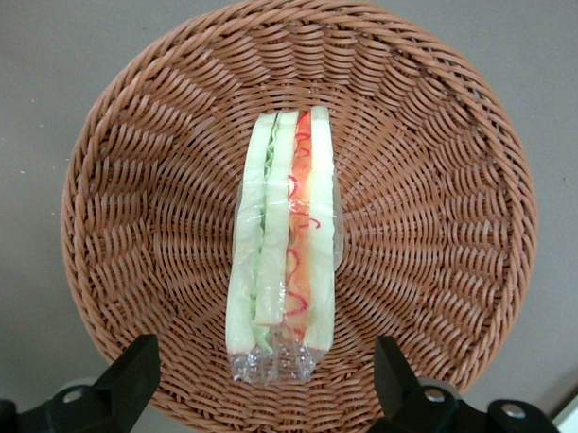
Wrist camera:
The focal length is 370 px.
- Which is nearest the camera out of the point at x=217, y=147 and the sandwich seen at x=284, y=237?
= sandwich seen at x=284, y=237
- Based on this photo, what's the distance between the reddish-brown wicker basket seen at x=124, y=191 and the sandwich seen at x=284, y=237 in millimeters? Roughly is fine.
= 132
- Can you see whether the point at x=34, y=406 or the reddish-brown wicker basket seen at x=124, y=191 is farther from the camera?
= point at x=34, y=406
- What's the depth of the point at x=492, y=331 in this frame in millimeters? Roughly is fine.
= 224
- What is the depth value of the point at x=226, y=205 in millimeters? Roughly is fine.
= 264
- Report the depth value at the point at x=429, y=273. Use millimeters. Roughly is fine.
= 268
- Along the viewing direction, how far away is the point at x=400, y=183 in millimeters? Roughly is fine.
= 256
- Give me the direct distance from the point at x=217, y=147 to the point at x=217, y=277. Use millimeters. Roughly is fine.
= 95
